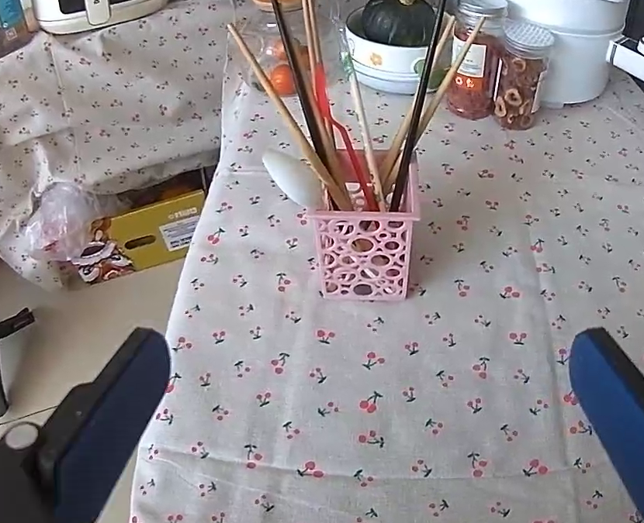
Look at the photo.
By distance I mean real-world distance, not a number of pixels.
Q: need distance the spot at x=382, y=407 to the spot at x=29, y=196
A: About 66.7 centimetres.
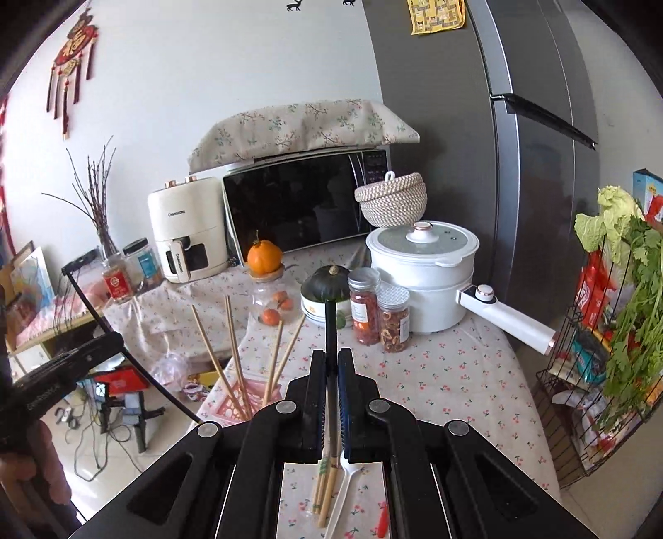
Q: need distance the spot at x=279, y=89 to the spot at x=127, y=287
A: About 86.0 centimetres.
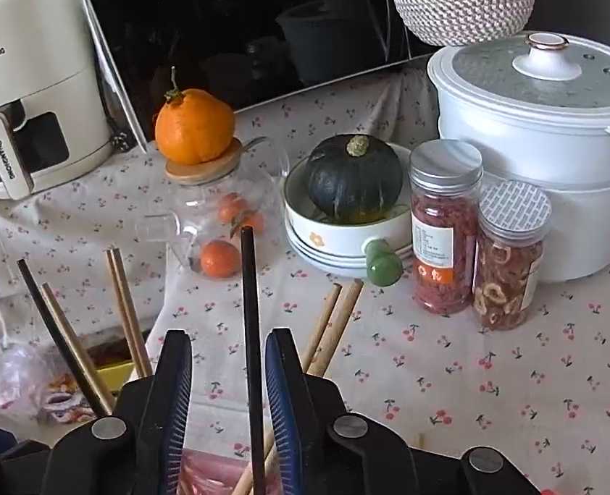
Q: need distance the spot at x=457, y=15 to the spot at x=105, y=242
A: About 53.1 centimetres.
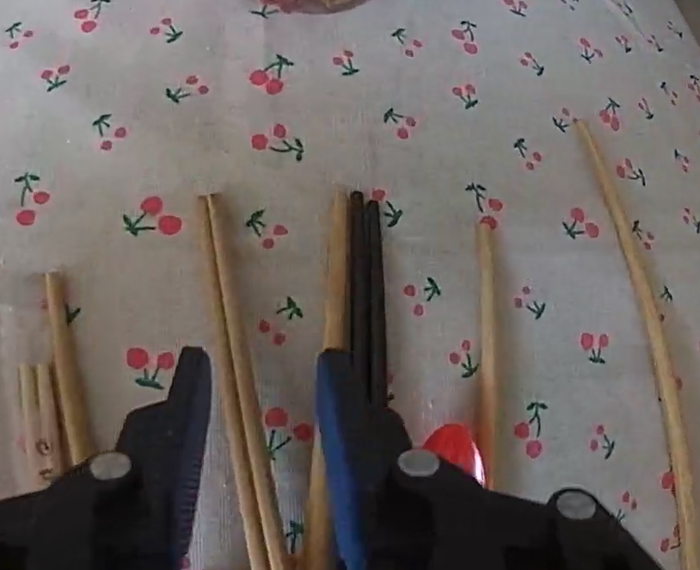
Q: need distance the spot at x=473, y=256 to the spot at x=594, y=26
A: About 15.3 centimetres.
